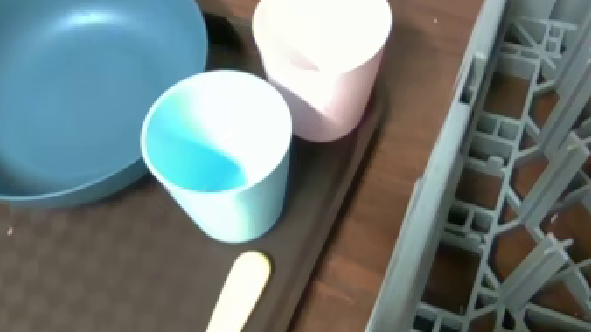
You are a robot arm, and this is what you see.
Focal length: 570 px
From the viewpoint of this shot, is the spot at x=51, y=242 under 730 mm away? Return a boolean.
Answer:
true
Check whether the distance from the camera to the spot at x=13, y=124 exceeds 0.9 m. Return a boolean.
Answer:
false
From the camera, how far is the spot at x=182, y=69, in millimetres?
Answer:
403 mm
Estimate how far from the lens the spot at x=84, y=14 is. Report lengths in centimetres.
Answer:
43 cm
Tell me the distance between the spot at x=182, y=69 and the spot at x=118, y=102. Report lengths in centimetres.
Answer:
5 cm
